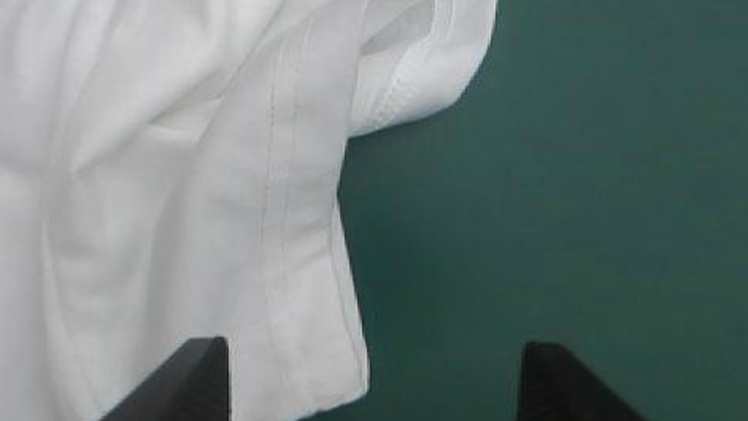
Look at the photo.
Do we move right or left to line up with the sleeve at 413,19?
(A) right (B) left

A

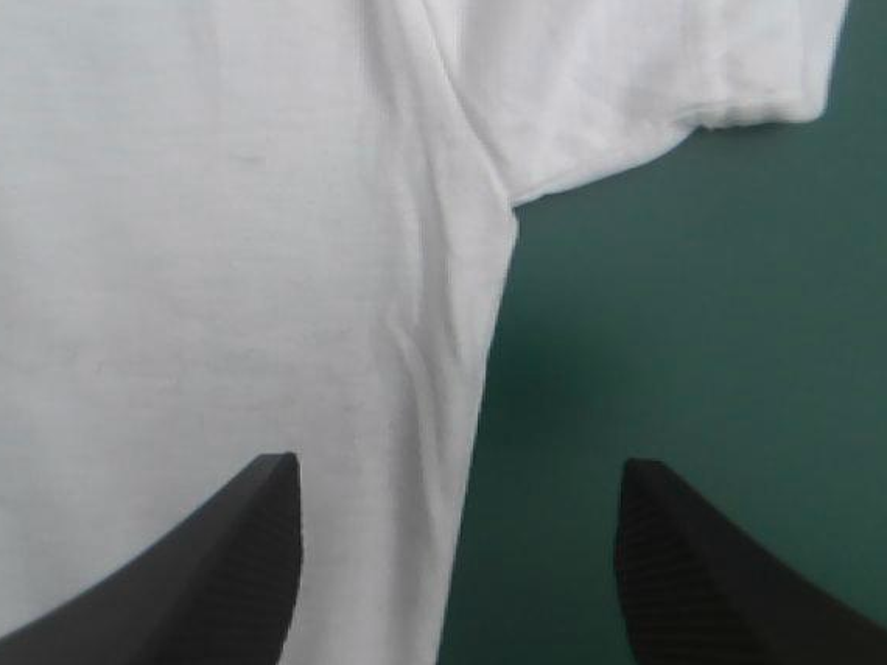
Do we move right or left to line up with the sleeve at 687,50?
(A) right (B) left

A

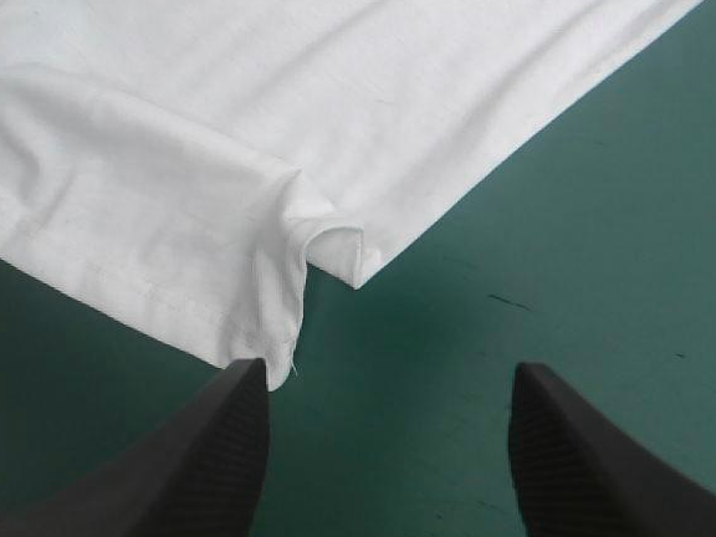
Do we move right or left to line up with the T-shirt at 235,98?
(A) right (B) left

B

